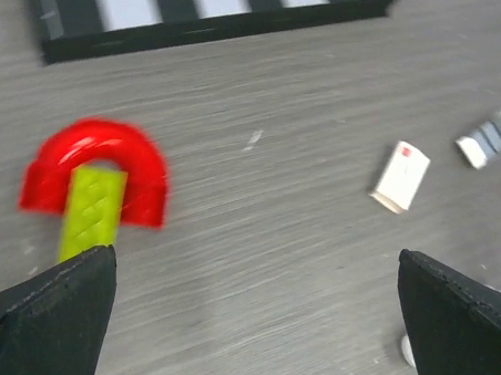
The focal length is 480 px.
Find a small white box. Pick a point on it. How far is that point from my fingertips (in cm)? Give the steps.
Where the fingertips would meet: pixel (255, 255), depth ≈ 14.9 cm
Small white box: pixel (409, 164), depth ≈ 40.9 cm
Forward = object depth - fingertip depth = 40.9 - 14.9 = 26.0 cm
Right of the fingertips ≈ 12.7 cm
Down from the fingertips ≈ -4.7 cm
Total distance = √(forward² + right² + down²) = √(26.0² + 12.7² + (-4.7)²) = 29.3 cm
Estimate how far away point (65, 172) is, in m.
0.33
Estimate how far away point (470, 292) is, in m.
0.10
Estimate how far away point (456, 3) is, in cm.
48.8
